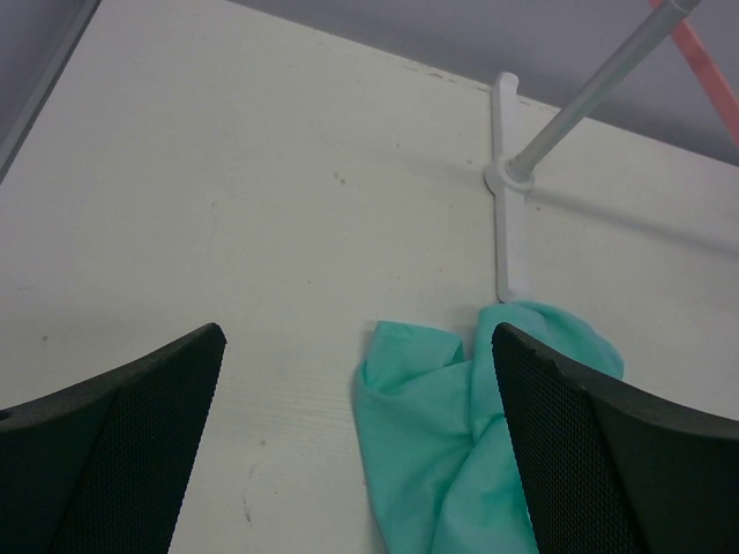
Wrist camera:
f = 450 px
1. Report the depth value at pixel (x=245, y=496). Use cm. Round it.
35 centimeters
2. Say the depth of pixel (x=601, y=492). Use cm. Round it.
8 centimeters
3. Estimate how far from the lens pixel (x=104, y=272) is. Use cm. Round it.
39 centimeters
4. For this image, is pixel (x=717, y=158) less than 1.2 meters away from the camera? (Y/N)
Y
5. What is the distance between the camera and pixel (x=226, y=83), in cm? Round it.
52 centimeters
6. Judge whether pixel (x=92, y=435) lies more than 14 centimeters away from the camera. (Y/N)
N
